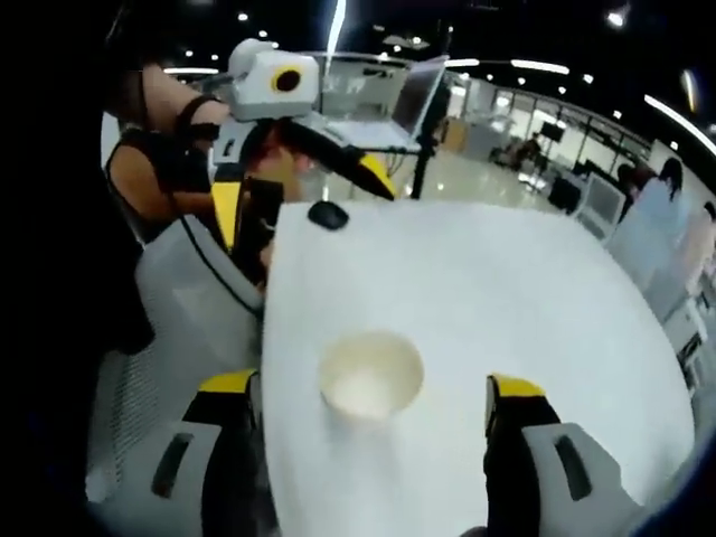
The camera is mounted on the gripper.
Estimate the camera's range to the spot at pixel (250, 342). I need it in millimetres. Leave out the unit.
272
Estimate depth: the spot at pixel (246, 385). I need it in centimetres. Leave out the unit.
8.7
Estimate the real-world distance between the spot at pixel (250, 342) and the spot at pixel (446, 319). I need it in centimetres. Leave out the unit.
27.5
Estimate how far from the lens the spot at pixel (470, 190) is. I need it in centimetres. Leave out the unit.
299.9
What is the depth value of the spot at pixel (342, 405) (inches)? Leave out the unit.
5.3
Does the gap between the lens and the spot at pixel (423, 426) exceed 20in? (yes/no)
no
